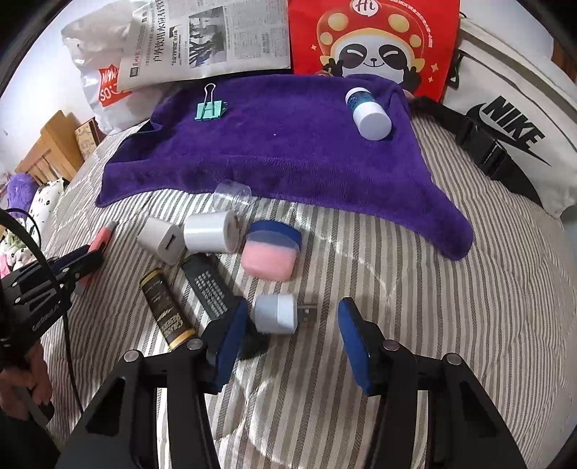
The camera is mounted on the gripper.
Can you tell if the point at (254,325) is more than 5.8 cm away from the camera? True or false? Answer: true
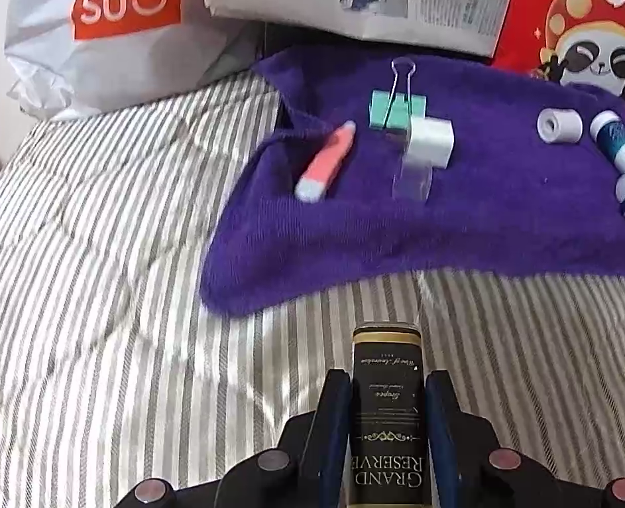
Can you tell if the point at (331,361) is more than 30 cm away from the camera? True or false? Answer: false
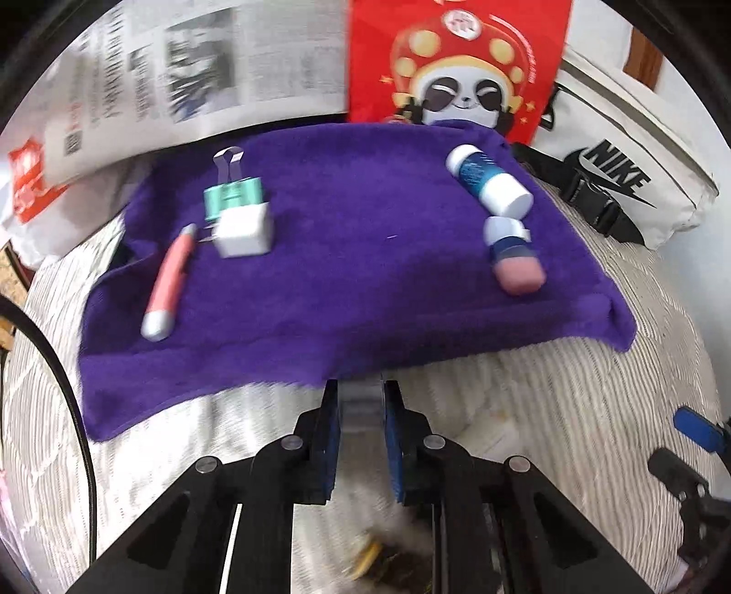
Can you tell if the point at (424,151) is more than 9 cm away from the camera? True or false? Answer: true
